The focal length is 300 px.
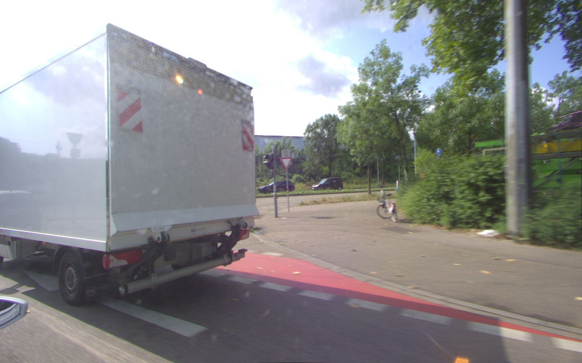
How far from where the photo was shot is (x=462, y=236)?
7.44 m

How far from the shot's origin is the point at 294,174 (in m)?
54.8

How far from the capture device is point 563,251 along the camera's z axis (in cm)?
570

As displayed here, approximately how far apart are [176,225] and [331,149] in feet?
161

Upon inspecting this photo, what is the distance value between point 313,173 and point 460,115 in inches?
1515

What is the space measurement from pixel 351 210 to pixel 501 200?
29.7 ft

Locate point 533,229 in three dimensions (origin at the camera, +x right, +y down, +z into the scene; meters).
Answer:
(5.01, 0.84, 6.14)

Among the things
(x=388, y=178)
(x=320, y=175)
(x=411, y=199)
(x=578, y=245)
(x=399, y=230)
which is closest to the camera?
(x=578, y=245)

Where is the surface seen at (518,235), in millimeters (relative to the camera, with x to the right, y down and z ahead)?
(4802, 988, 6301)

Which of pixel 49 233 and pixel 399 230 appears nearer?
pixel 49 233

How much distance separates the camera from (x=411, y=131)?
26.1 metres

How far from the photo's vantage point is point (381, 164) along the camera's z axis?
56806 millimetres

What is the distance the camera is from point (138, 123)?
372 centimetres

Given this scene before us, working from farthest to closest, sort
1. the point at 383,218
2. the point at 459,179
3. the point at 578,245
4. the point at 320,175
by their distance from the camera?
the point at 320,175 → the point at 383,218 → the point at 459,179 → the point at 578,245

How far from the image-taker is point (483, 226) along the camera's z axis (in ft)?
23.2

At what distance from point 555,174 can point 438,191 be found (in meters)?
7.36

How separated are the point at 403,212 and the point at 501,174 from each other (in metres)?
4.05

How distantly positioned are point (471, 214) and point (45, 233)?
29.1 ft

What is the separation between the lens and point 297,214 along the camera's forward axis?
15.5 meters

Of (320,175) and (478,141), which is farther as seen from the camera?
(320,175)

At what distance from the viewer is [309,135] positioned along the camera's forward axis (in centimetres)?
4888

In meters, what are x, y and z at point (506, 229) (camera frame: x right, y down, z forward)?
(4.65, 0.89, 6.44)

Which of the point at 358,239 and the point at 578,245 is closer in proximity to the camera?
the point at 578,245
